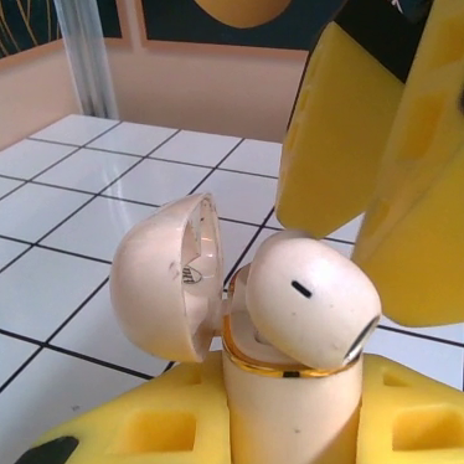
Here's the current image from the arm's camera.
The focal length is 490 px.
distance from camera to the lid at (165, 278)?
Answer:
2.8in
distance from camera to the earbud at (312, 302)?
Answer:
2.5in
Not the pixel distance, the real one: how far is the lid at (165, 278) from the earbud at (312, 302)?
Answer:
0.9in
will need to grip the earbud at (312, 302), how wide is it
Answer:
0.7in
